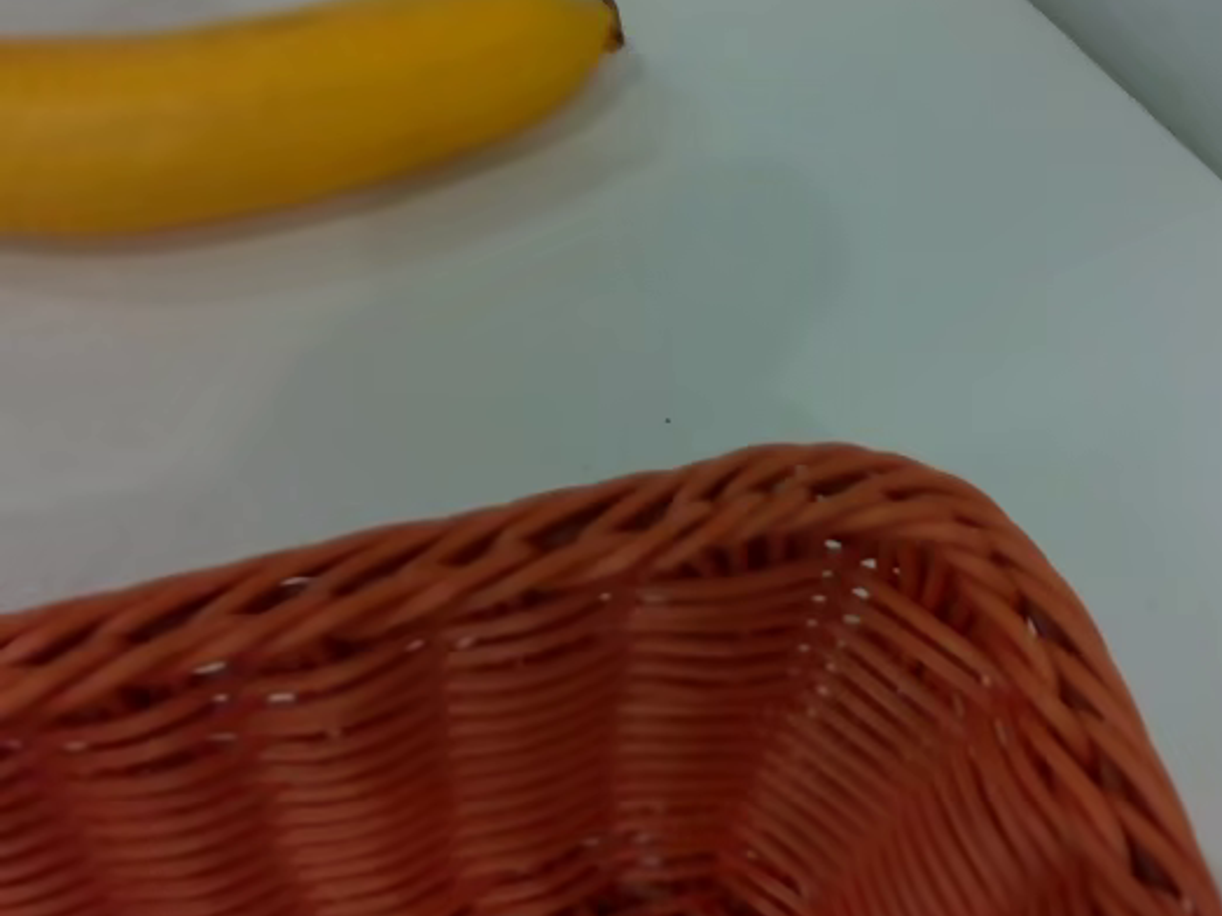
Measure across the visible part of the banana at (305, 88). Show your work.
Actual size ≈ 3.8 cm
Endpoints: (294, 10), (321, 200)
Size in the image = √((321 − 294)² + (200 − 10)²) = 192 px
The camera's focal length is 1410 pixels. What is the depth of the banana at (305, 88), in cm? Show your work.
Distance = focal length × actual size / size in the image = 1410 × 3.8 / 192 = 27.9 cm
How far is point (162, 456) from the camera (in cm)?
27.7
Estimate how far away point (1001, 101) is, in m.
0.357
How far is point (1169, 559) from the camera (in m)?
0.301
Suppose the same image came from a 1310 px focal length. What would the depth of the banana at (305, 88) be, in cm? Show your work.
Distance = focal length × actual size / size in the image = 1310 × 3.8 / 192 = 25.9 cm
